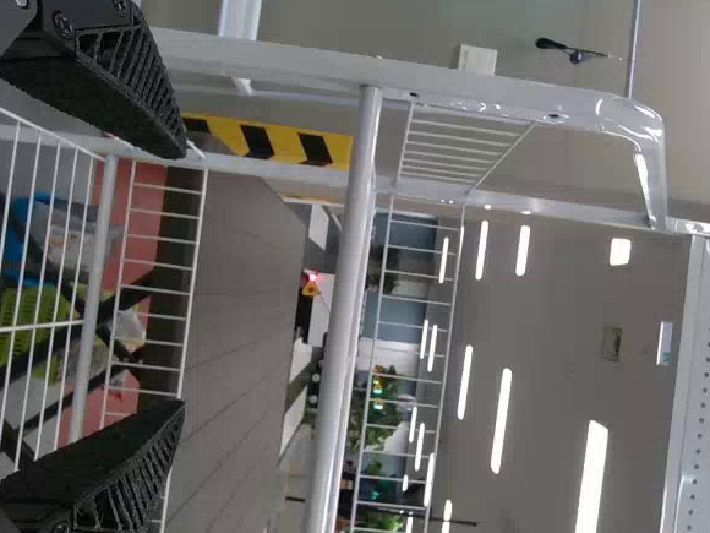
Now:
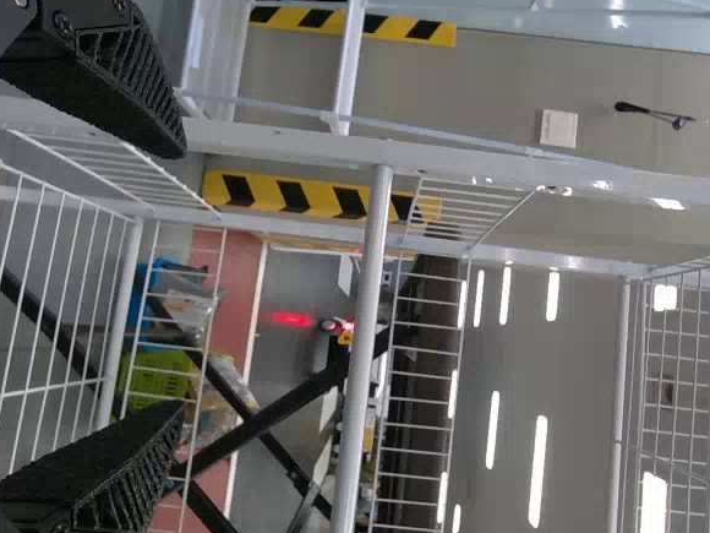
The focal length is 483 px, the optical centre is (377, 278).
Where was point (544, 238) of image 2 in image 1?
[526, 191]
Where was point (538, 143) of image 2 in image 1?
hidden
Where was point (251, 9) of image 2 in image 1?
out of view
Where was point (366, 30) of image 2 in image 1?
out of view
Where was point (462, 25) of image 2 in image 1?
out of view
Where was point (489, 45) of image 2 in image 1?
out of view
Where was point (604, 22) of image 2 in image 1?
out of view
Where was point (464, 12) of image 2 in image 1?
out of view
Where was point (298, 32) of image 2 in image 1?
out of view
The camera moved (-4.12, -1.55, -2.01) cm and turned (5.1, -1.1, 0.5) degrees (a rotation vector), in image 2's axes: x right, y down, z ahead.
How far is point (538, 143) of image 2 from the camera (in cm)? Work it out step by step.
Match in image 1: hidden, so can't triangulate
Depth by eye: about 157.5 cm
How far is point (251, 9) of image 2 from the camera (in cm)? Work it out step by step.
Match in image 1: out of view, so can't triangulate
Depth by eye: about 167.5 cm
